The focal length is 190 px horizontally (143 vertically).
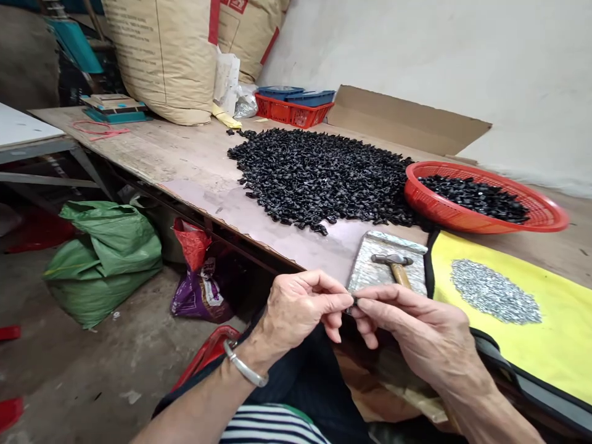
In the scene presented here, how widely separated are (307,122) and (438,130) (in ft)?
1.731

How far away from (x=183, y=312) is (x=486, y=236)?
39.48 inches

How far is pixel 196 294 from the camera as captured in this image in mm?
711

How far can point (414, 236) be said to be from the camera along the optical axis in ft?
1.546

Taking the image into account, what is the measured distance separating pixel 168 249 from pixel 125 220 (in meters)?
0.331

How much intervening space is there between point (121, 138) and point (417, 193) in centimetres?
86.0

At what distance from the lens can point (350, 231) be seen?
0.439 meters

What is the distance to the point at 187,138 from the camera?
0.616 m

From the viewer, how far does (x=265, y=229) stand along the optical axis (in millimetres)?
380

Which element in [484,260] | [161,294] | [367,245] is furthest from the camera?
[161,294]

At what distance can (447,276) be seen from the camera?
1.295 ft

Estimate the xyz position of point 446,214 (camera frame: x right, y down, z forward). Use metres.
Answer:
(0.304, -0.020, 0.461)

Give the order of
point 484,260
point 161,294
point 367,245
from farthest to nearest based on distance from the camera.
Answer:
point 161,294 → point 484,260 → point 367,245

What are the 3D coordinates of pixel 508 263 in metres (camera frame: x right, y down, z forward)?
(0.416, 0.109, 0.466)

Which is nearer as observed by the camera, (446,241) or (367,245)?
(367,245)

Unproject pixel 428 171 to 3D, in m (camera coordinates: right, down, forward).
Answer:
(0.350, -0.182, 0.596)

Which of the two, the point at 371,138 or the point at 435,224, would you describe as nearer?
the point at 435,224

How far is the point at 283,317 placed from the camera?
0.180 metres

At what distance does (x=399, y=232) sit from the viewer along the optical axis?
471 millimetres

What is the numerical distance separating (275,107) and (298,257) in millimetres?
921

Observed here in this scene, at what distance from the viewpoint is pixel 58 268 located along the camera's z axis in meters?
0.649

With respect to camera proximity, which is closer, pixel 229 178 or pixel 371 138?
pixel 229 178

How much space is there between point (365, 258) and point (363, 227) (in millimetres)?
117
